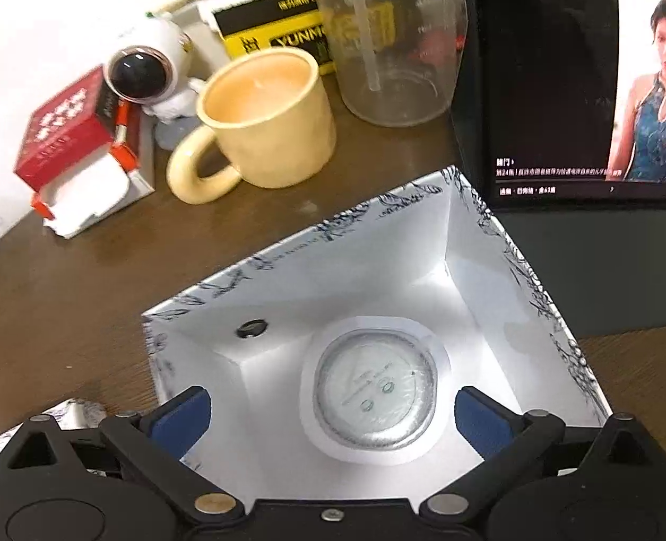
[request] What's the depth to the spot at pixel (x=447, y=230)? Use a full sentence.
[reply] From where the picture was taken, the spot at pixel (x=447, y=230) is about 20.9 cm away.
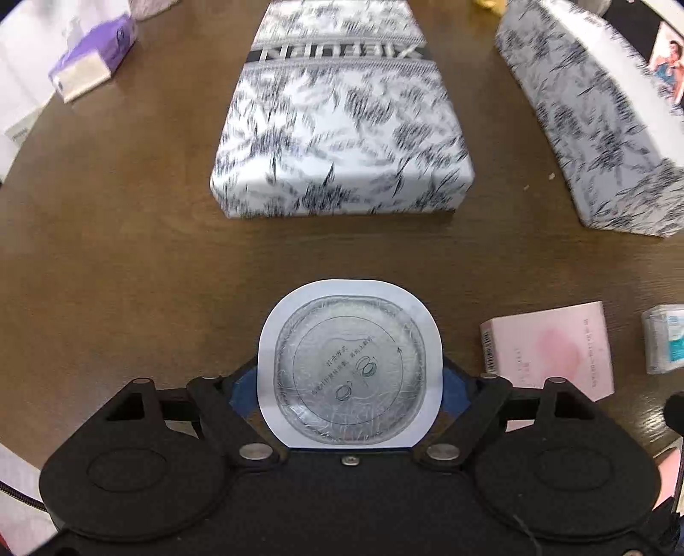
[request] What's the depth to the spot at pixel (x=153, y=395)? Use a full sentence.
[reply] From where the picture was taken, the spot at pixel (x=153, y=395) is about 7.8 cm away.
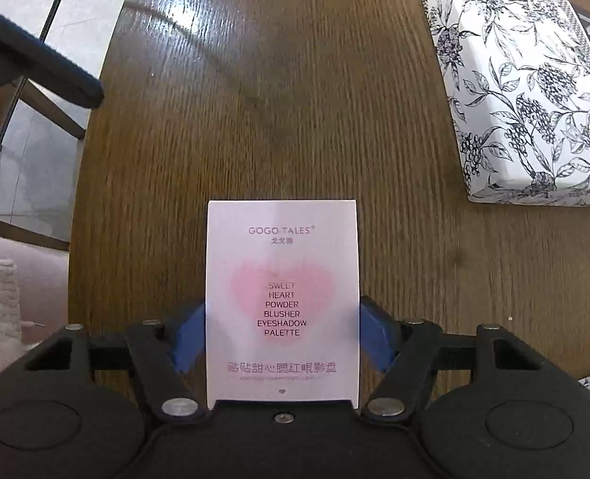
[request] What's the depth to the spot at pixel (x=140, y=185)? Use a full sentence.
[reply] From where the picture was taken, the spot at pixel (x=140, y=185) is about 17.8 cm away.
